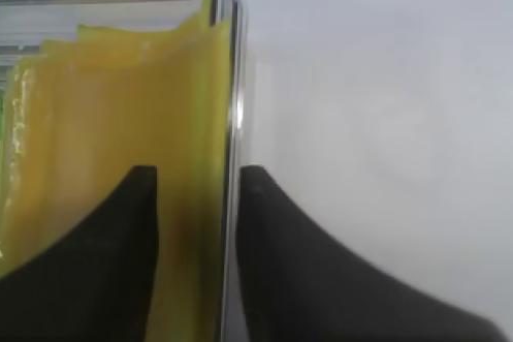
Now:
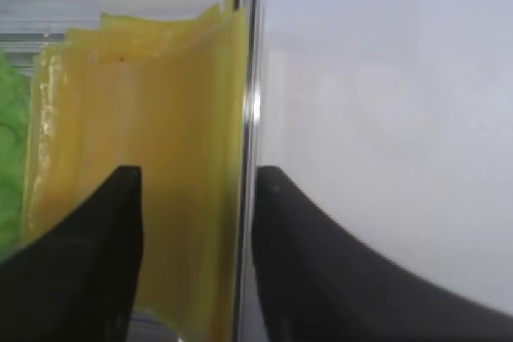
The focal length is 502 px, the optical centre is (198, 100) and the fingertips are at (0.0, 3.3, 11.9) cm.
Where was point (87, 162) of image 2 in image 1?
[59, 182]
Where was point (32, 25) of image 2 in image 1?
[6, 37]
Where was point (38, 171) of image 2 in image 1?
[9, 192]
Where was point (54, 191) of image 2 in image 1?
[24, 214]
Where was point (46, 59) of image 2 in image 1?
[20, 73]
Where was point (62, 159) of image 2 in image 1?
[33, 179]
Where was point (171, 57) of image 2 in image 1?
[150, 67]
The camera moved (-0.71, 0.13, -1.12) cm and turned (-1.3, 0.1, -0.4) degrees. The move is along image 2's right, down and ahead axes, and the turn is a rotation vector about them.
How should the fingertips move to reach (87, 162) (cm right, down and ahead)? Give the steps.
Same point in image 1: (59, 182)
Lens distortion: small
With the camera's turn undone = (59, 182) rotated by (1.3, -0.1, 0.4) degrees = (58, 169)
Shift in x = 58 - 87 = -29 px
Pixels from centre = 58 - 198 = -140 px
Depth = (focal length · move right - pixels from centre · move ahead) / shift = (502 · (-0.71) - (-140) · (-1.12)) / (-29) = (-356.42 - 156.8) / (-29) = -513.22 / (-29) = 17.7 cm
Right of the camera = (x - centre x) · depth / focal length = (87 - 198) · 17.7 / 502 = -3.9 cm
Down from the camera = (y - centre y) · depth / focal length = (162 - 100) · 17.7 / 502 = 2.2 cm
From the fingertips = (right, down, depth) - fingertips = (-3.9, 2.2, 17.7) - (0.0, 3.3, 11.9) = (-3.9, -1.1, 5.8) cm
Between the fingers? no
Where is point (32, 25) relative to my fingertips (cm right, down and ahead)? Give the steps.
Same point in image 1: (6, 37)
Lens distortion: small
With the camera's turn undone = (6, 37) rotated by (1.3, -0.1, 0.4) degrees = (5, 24)
Shift in x = 5 - 32 = -27 px
Pixels from centre = 5 - 198 = -193 px
Depth = (focal length · move right - pixels from centre · move ahead) / shift = (502 · (-0.71) - (-193) · (-1.12)) / (-27) = (-356.42 - 216.16) / (-27) = -572.58 / (-27) = 21.2 cm
Right of the camera = (x - centre x) · depth / focal length = (32 - 198) · 21.2 / 502 = -7.0 cm
Down from the camera = (y - centre y) · depth / focal length = (25 - 100) · 21.2 / 502 = -3.2 cm
From the fingertips = (right, down, depth) - fingertips = (-7.0, -3.2, 21.2) - (0.0, 3.3, 11.9) = (-7.0, -6.5, 9.3) cm
Between the fingers? no
